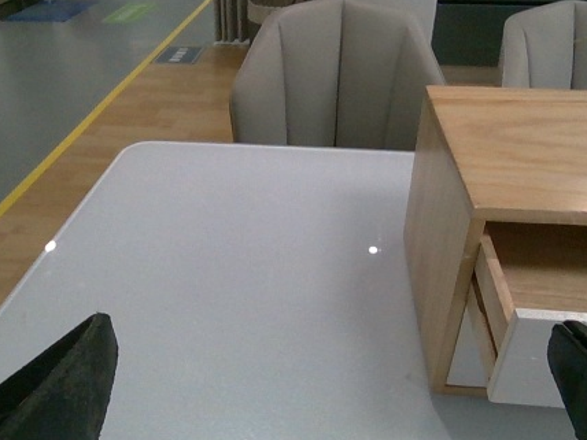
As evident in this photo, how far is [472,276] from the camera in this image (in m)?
0.430

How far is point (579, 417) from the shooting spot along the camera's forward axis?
0.307ft

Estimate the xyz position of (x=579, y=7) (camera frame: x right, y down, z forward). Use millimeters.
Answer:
(632, -470, 1217)

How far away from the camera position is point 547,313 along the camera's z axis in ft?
1.079

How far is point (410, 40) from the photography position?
113.8 cm

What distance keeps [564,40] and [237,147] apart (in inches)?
30.81

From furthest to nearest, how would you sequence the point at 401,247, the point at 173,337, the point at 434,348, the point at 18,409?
the point at 401,247 > the point at 173,337 > the point at 434,348 > the point at 18,409

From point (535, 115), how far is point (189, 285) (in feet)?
1.388

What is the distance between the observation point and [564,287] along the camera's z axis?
17.10 inches

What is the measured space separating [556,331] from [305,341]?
49.1 centimetres

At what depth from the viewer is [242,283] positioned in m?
0.663

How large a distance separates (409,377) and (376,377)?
3.2 centimetres

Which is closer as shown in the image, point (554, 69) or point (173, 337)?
point (173, 337)

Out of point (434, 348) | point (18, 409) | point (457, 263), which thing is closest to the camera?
point (18, 409)

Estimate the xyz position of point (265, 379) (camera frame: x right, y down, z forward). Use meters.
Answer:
(-0.028, 0.156, 0.535)

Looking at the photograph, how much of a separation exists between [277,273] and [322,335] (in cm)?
12.0

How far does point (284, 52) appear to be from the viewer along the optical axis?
114.5 cm

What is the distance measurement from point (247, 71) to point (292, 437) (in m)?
0.800

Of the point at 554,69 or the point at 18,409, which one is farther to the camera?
the point at 554,69

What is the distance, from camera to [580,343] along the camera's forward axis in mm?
94

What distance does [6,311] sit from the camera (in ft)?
1.993

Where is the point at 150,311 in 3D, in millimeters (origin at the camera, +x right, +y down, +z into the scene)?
(-163, 104, 618)

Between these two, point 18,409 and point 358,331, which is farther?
point 358,331
